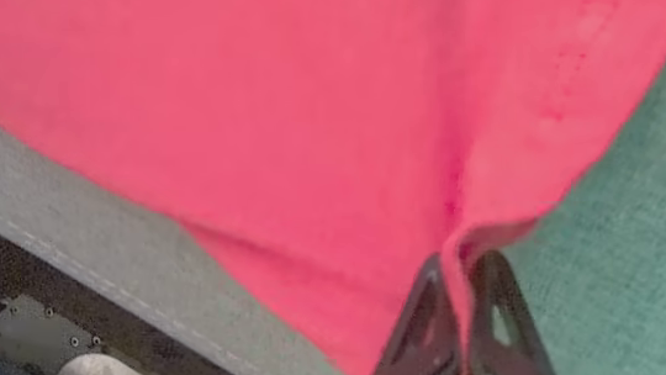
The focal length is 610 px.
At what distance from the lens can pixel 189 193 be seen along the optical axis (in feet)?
0.521

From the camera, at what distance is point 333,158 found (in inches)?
5.60

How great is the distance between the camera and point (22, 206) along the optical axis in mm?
206

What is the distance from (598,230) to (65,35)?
140mm

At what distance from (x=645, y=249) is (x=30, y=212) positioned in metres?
0.179

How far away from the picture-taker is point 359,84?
5.27 inches

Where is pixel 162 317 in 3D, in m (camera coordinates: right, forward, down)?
(-0.048, 0.185, 0.038)

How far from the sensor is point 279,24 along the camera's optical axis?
14.2 centimetres

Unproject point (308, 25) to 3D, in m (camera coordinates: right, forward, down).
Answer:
(-0.005, 0.138, -0.035)

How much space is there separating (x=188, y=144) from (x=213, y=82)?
0.057ft

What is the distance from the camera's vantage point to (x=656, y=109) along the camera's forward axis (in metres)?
0.108

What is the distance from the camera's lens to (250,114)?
0.151 metres

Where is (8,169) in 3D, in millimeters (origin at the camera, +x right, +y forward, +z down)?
(-96, 204, -5)

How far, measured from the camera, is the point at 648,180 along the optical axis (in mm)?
111

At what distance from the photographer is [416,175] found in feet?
0.425
